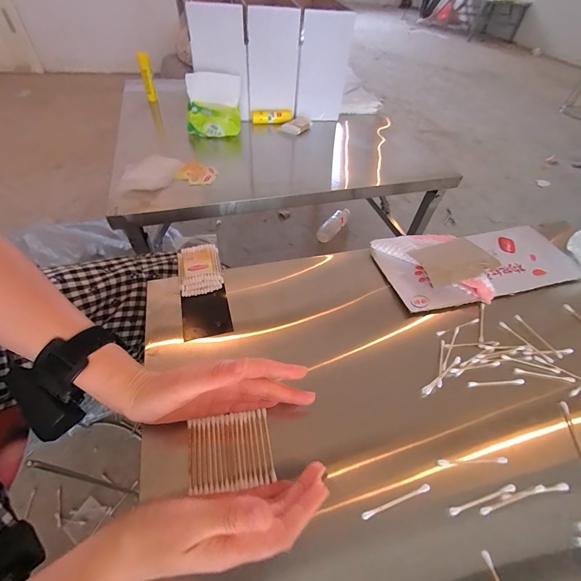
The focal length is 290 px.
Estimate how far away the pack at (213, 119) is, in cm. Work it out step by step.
Endpoints: (187, 118), (240, 124)
True size ≈ 13.5 cm
Apparent size = √((240 - 187)² + (124 - 118)²) = 53 px
Depth = focal length × true size / apparent size = 290 × 13.5 / 53 = 73.9 cm
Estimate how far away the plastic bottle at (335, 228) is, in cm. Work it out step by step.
Endpoints: (348, 210), (318, 240)
True size ≈ 18.5 cm
Apparent size = √((348 - 318)² + (240 - 210)²) = 42 px
Depth = focal length × true size / apparent size = 290 × 18.5 / 42 = 127.7 cm
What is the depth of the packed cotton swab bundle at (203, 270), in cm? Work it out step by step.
Endpoints: (194, 246), (203, 294)
True size ≈ 7.1 cm
Apparent size = √((203 - 194)² + (294 - 246)²) = 49 px
Depth = focal length × true size / apparent size = 290 × 7.1 / 49 = 42.0 cm
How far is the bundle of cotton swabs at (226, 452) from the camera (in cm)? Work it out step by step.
Endpoints: (188, 459), (271, 446)
True size ≈ 8.0 cm
Apparent size = √((271 - 188)² + (459 - 446)²) = 84 px
Depth = focal length × true size / apparent size = 290 × 8.0 / 84 = 27.6 cm
